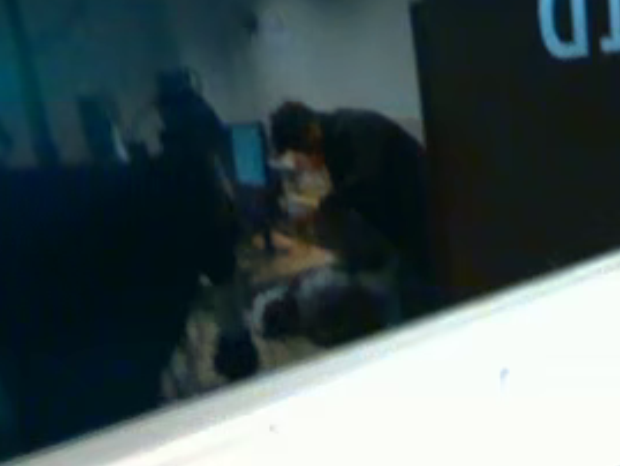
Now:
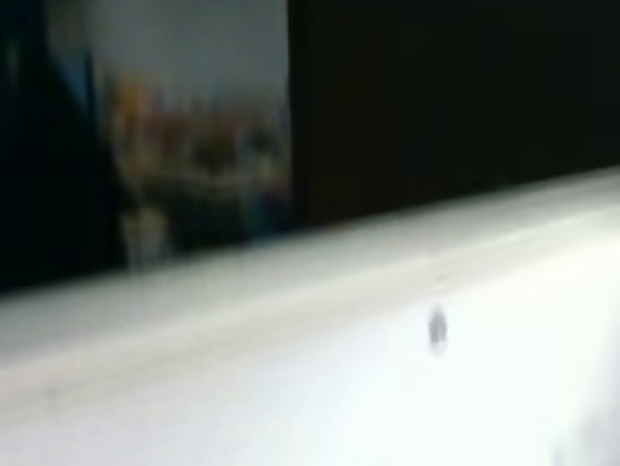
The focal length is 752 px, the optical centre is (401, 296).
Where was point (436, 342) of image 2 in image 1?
[504, 380]
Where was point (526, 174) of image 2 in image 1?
[578, 248]
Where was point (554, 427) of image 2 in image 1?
[610, 433]
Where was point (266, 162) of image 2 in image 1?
[384, 275]
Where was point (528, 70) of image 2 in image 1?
[572, 176]
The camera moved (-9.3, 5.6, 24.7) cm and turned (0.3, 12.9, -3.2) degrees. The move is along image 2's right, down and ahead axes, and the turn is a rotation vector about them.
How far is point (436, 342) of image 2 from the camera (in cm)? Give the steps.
Same point in image 1: (504, 380)
Lens distortion: small
With the camera's turn undone = (504, 380) rotated by (-0.3, -12.9, 3.2) degrees = (329, 384)
Disparity in x = 329 - 436 = -107 px
Pixels from centre = 329 - 401 = -72 px
Depth = (focal length * move right - pixels from centre * move ahead) / disparity = (752 * (-9.3) - (-72) * 24.7) / (-107) = (-6993.6 - (-1778.4)) / (-107) = -5215.2 / (-107) = 48.7 cm
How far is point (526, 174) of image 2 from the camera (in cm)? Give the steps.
Same point in image 1: (578, 248)
Lens distortion: small
With the camera's turn undone = (578, 248) rotated by (-0.3, -12.9, 3.2) degrees = (408, 258)
Disparity in x = 408 - 526 = -118 px
Pixels from centre = 408 - 401 = 7 px
Depth = (focal length * move right - pixels from centre * move ahead) / disparity = (752 * (-9.3) - 7 * 24.7) / (-118) = (-6993.6 - 172.9) / (-118) = -7166.5 / (-118) = 60.7 cm
